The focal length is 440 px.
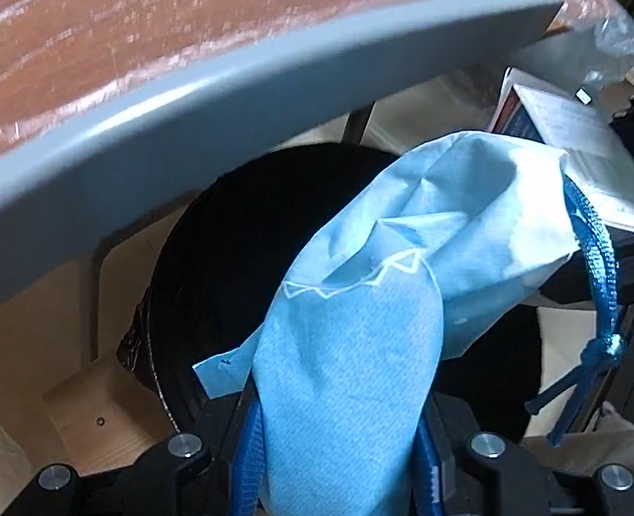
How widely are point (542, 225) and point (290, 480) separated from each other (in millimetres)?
78

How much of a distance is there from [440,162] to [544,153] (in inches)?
1.11

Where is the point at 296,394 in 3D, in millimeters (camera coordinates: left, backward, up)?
(5, -91, -29)

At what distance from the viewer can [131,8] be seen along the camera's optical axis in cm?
13.8

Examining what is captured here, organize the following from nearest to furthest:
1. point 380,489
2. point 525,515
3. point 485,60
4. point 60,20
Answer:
point 525,515
point 380,489
point 60,20
point 485,60

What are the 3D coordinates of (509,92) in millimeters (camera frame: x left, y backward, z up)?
(-78, -156, 68)

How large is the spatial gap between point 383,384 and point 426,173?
59 millimetres

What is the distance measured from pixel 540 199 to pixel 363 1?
0.13 m

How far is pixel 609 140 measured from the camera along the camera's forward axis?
14.0cm

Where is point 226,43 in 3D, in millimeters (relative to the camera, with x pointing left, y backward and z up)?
(32, -135, 74)

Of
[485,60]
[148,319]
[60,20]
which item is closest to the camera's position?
[60,20]

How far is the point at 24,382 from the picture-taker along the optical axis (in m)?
0.75

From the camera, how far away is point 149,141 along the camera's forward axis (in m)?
0.10

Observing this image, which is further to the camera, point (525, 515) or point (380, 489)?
point (380, 489)

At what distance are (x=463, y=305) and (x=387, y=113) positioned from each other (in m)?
1.22

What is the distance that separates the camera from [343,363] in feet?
0.28

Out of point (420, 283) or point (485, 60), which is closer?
point (420, 283)

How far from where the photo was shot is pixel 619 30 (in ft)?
0.85

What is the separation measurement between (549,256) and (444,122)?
1.27 metres

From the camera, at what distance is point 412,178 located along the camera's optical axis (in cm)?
11.6

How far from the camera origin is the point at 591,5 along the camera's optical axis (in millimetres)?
245

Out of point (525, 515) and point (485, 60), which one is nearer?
point (525, 515)

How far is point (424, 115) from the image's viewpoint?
1243 millimetres
